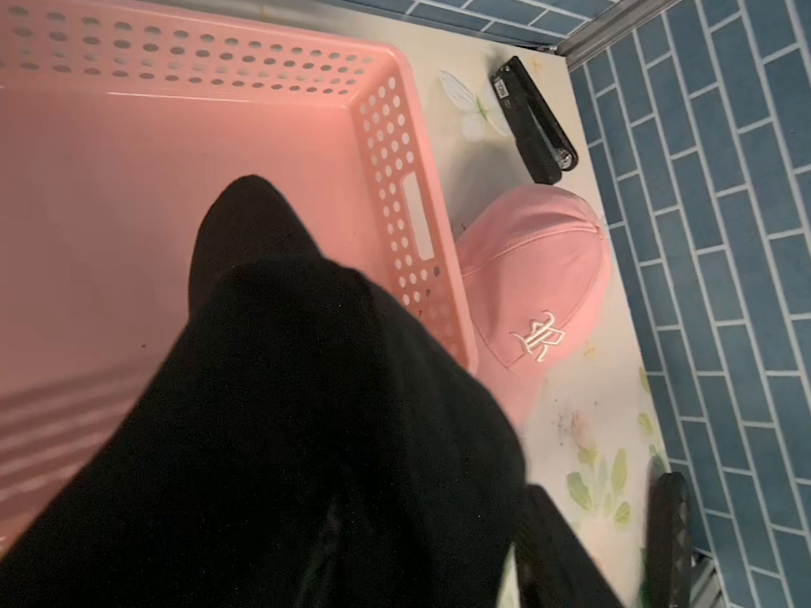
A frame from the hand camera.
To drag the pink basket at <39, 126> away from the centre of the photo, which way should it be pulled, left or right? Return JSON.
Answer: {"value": "left"}
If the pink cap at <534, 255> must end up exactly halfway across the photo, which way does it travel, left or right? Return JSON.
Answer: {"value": "left"}
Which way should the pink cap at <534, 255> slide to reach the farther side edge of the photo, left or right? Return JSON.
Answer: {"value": "left"}
